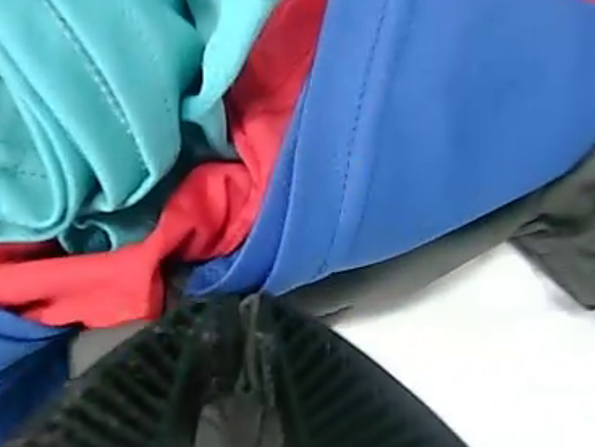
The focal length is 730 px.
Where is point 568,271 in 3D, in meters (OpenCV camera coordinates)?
(0.081, 0.014, 0.221)

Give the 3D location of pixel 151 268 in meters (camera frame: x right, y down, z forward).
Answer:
(-0.031, 0.009, 0.153)

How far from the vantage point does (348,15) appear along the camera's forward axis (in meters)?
0.144

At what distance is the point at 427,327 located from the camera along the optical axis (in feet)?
0.786

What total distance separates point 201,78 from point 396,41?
4.2cm

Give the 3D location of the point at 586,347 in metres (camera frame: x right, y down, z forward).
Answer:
(0.095, 0.041, 0.243)

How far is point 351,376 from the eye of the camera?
0.372ft

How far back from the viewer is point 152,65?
0.145 metres

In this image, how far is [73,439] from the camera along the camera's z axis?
0.095 m

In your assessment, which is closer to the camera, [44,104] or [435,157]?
[44,104]

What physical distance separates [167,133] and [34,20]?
0.032 m

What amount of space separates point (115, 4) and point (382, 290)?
107 millimetres

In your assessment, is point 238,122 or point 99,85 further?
point 238,122

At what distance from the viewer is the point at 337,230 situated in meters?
0.157

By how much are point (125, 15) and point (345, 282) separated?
3.69 inches

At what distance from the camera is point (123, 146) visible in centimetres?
14.5

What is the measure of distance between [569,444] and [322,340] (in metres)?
0.167

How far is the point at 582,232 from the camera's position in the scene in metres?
0.221

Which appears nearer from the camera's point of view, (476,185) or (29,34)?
(29,34)

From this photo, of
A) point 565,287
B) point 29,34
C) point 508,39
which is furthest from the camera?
point 565,287

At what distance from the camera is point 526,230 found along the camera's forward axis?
22.3cm

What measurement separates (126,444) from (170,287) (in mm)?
72

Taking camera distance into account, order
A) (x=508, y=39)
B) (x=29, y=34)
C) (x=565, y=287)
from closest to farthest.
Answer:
1. (x=29, y=34)
2. (x=508, y=39)
3. (x=565, y=287)
